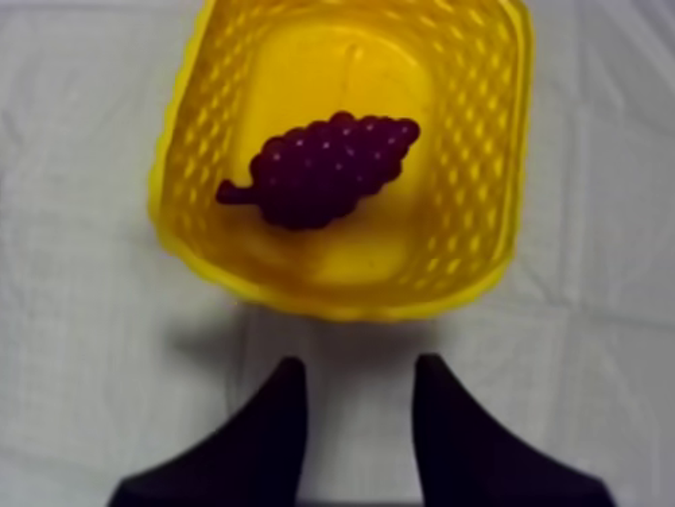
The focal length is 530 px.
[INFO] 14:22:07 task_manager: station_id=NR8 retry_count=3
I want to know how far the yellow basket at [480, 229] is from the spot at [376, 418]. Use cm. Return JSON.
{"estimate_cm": 14.5}
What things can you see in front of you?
I can see a yellow basket, a bunch of purple toy grapes, a white cloth surface and my dark gripper fingers.
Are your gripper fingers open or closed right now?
My gripper fingers are open, with a gap between them.
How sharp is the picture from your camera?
Somewhat blurry and soft.
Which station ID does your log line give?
NR8
